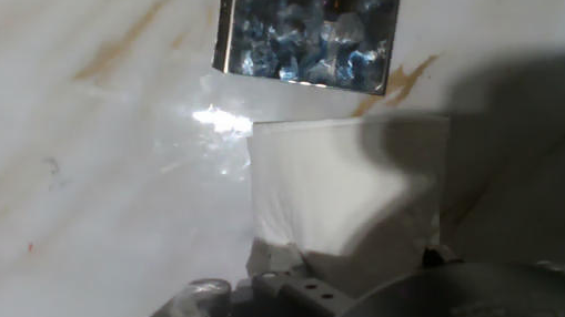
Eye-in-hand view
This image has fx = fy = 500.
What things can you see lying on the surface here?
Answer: A white cloth-like square and a shiny blue-and-black patterned object
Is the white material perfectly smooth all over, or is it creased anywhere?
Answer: Creased near its lower left corner
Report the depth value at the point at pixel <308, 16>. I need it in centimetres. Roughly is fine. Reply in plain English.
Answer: The depth is 29 cm.
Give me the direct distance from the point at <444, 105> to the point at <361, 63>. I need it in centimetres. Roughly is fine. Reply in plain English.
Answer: Just about 5 cm.
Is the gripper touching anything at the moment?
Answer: It appears to be at the lower edge of the white square, where the material is bunched up.
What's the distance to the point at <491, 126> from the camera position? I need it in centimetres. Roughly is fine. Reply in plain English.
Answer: The camera is 29 cm from the point at <491, 126>.
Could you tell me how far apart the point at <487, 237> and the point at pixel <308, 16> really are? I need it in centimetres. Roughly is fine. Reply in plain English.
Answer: My estimate is 17 cm.
